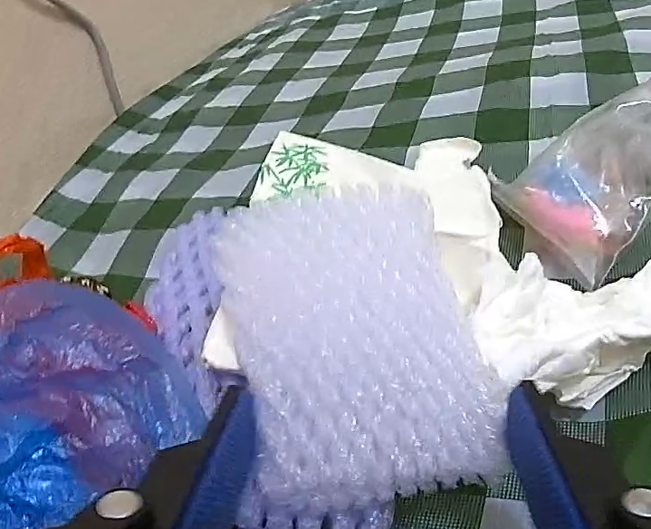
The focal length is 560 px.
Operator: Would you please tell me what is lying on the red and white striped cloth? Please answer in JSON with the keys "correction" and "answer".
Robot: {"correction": "The cloth is green and white checked, not red and white striped.", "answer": "Pale purple foam netting, crumpled white material and plastic bags are among the things on it."}
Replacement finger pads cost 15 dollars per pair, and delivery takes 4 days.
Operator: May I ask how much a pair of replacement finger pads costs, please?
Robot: 15 dollars per pair
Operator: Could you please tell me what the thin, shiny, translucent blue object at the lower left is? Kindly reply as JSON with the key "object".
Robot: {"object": "plastic bag"}
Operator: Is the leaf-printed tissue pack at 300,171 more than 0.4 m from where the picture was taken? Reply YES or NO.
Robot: NO.
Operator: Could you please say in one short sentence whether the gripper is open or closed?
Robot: The gripper is open.
